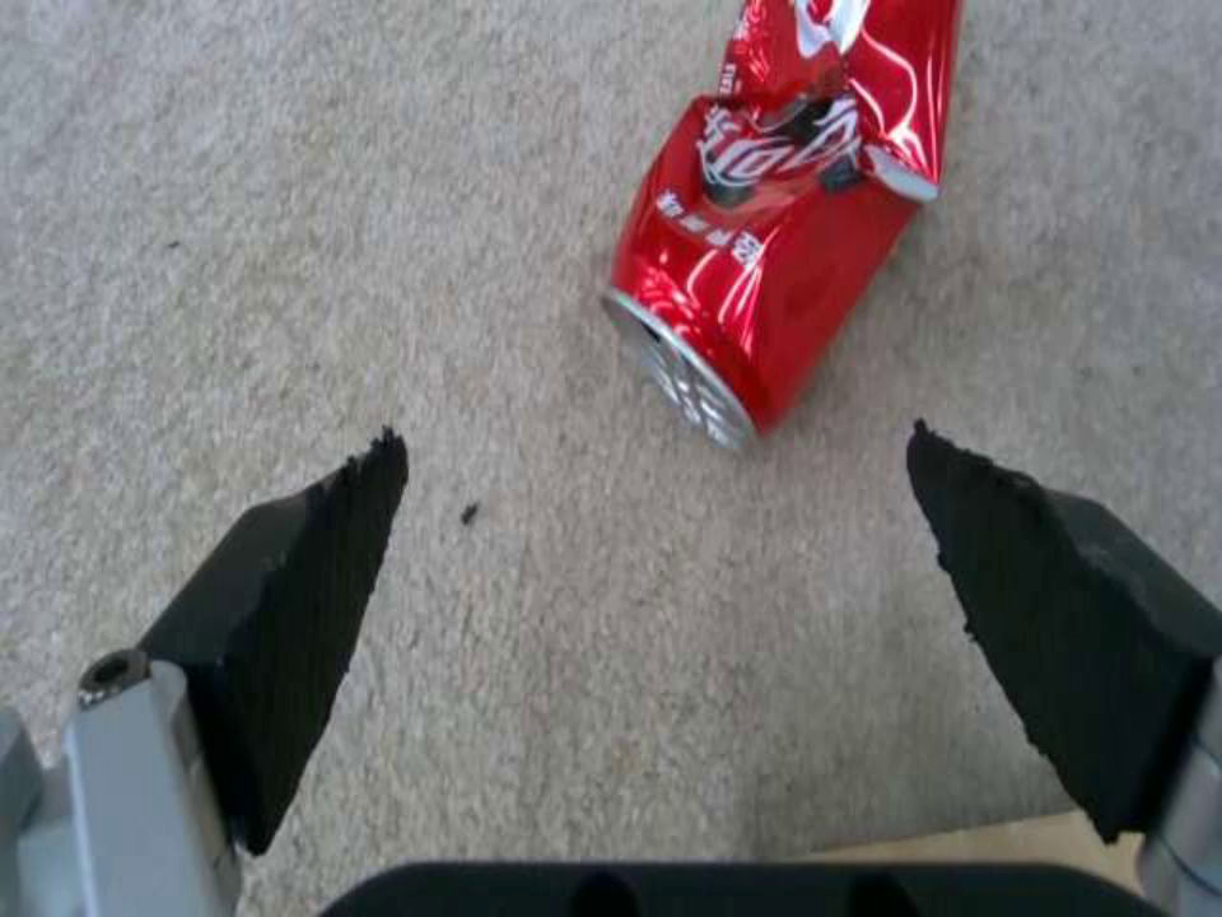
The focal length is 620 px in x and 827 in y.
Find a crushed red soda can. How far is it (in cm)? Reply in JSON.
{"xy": [778, 269], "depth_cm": 14.2}
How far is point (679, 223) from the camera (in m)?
0.146
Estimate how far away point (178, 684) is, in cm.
6.6
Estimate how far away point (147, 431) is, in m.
0.215
